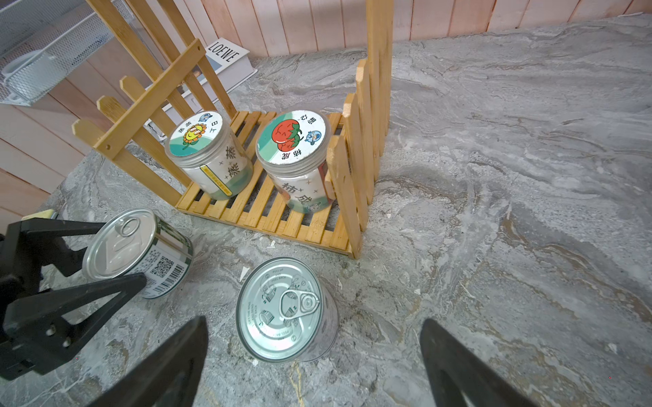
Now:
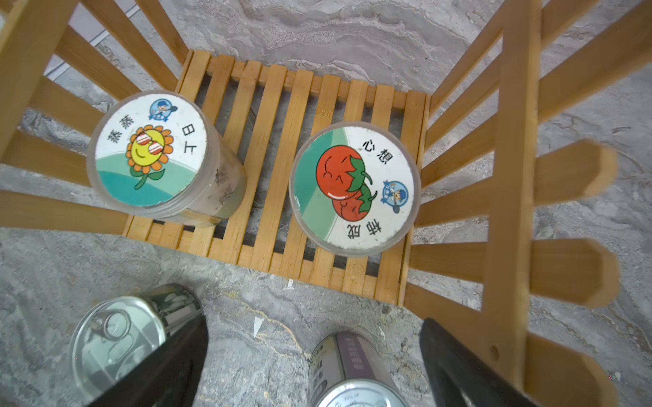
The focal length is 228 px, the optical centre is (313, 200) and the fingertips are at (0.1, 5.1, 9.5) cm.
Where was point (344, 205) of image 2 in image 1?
[284, 145]
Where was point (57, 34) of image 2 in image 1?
[169, 89]
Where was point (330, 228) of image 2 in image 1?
[273, 156]
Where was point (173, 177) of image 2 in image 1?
[201, 143]
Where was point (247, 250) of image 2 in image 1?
[244, 214]
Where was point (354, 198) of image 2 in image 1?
[290, 141]
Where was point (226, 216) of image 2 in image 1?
[235, 192]
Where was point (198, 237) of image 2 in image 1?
[216, 206]
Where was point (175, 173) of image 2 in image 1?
[202, 141]
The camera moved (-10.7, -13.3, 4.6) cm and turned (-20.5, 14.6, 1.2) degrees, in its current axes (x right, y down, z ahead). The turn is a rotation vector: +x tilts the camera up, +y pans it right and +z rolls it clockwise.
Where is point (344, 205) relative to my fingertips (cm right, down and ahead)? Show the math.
Same point in image 1: (284, 145)
Lens distortion: small
Without the rotation = (284, 145) rotated by (20.5, -14.6, -1.2) degrees = (207, 38)
Parallax in y = 38 - 205 = -167 px
Pixels from centre = 38 - 200 = -162 px
Depth = (focal length × move down - pixels from centre × move ahead) / parallax = (228 × (-13.3) - (-162) × 4.6) / (-167) = (-3032.4 - (-745.2)) / (-167) = -2287.2 / (-167) = 13.7 cm
Right of the camera = (x - centre x) × depth / focal length = (344 - 313) × 13.7 / 228 = 1.9 cm
Down from the camera = (y - centre y) × depth / focal length = (205 - 200) × 13.7 / 228 = 0.3 cm
From the fingertips = (right, down, depth) - fingertips = (1.9, 0.3, 13.7) - (0.1, 5.1, 9.5) = (1.8, -4.8, 4.2) cm
Between the fingers? no
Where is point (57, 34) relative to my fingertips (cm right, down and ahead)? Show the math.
Same point in image 1: (169, 89)
Lens distortion: small, but non-square pixels can throw off triangulation
Estimated depth ≈ 13.7 cm
Right of the camera ≈ -15.4 cm
Down from the camera ≈ -9.4 cm
From the fingertips = (right, down, depth) - fingertips = (-15.4, -9.4, 13.7) - (0.1, 5.1, 9.5) = (-15.5, -14.5, 4.2) cm
Between the fingers? no
